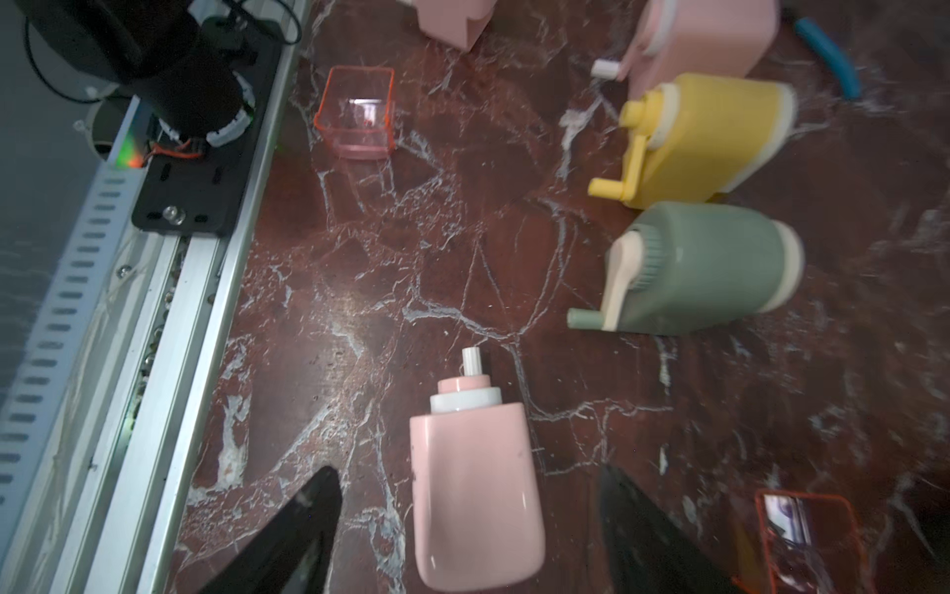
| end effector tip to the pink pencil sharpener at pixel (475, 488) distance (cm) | 4.9 |
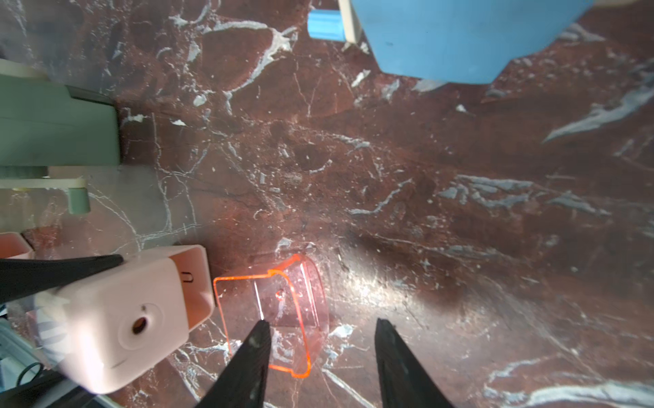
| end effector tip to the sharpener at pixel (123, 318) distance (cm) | 10.7 |
